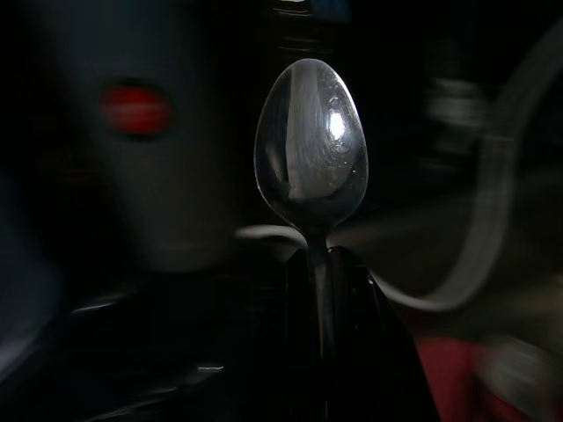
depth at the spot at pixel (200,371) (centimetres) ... 25.1
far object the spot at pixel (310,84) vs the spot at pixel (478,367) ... spot at pixel (478,367)
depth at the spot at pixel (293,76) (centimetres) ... 12.0
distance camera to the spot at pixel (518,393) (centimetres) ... 41.0
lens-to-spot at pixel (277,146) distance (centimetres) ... 11.5
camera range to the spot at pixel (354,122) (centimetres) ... 11.9
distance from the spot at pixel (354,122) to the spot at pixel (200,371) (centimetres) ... 21.3
